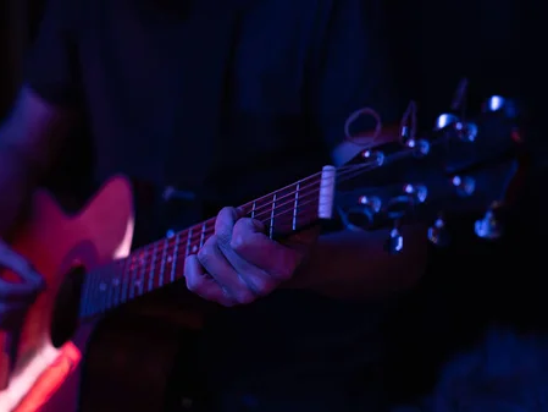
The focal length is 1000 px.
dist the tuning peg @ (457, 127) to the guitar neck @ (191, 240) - 0.316 meters.
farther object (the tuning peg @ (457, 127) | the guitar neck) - The guitar neck.
